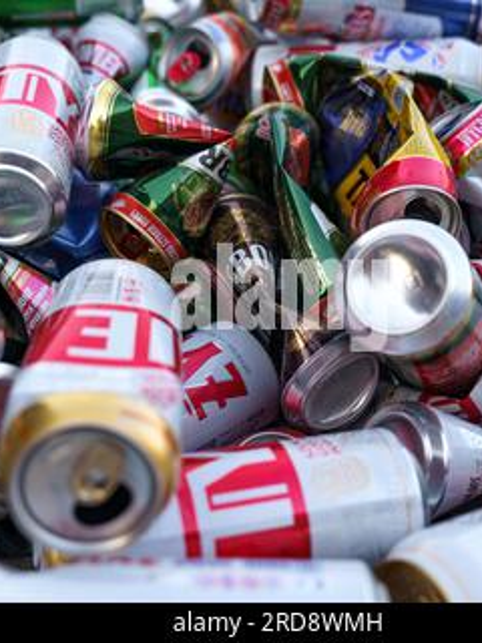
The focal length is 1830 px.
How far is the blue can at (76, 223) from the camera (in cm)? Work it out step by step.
Opposite edges: (112, 183), (45, 273)
Physical size ≈ 5.3 cm
Size in the image = sqrt((112 - 45)^2 + (273 - 183)^2) = 112 px
Distance = focal length * physical size / size in the image = 1830 * 5.3 / 112 = 86.6 cm
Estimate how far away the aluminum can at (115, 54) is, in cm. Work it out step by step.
Opposite edges: (71, 49), (150, 49)
Physical size ≈ 4.3 cm
Size in the image = 150 - 71 = 79 px
Distance = focal length * physical size / size in the image = 1830 * 4.3 / 79 = 99.6 cm
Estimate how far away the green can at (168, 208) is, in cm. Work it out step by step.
Opposite edges: (228, 139), (168, 279)
Physical size ≈ 7.1 cm
Size in the image = sqrt((228 - 168)^2 + (279 - 139)^2) = 152 px
Distance = focal length * physical size / size in the image = 1830 * 7.1 / 152 = 85.5 cm
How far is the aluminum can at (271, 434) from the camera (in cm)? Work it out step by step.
Opposite edges: (237, 443), (303, 432)
Physical size ≈ 2.9 cm
Size in the image = sqrt((303 - 237)^2 + (443 - 432)^2) = 67 px
Distance = focal length * physical size / size in the image = 1830 * 2.9 / 67 = 79.2 cm
